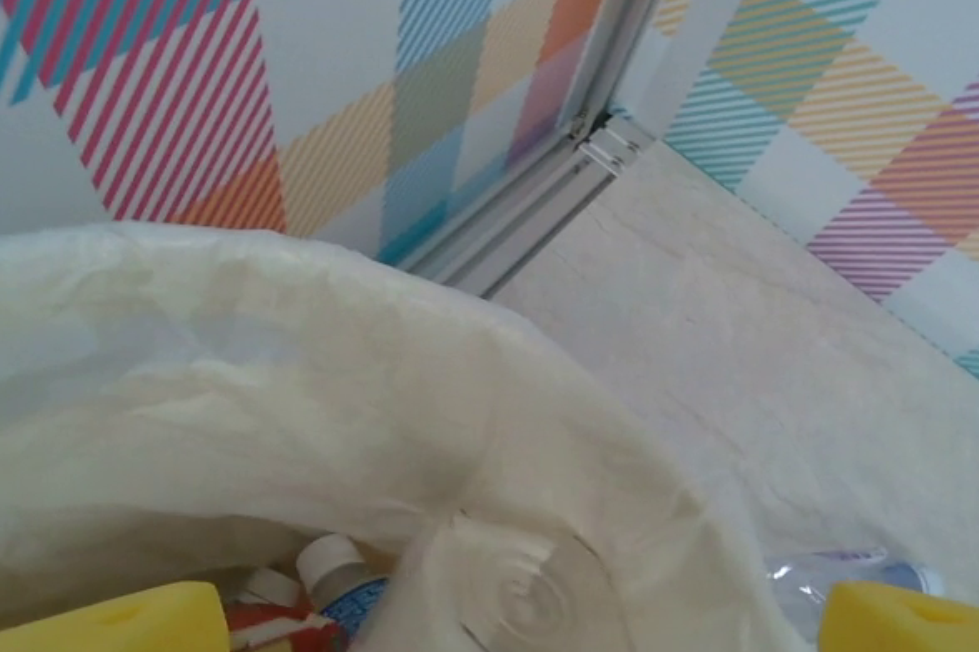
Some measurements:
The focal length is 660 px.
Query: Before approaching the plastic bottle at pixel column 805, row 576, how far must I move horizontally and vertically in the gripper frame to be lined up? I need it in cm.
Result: Move 20.5 cm right and 26.3 cm down.
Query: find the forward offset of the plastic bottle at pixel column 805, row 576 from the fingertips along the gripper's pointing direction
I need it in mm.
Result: 283 mm in the pointing direction.
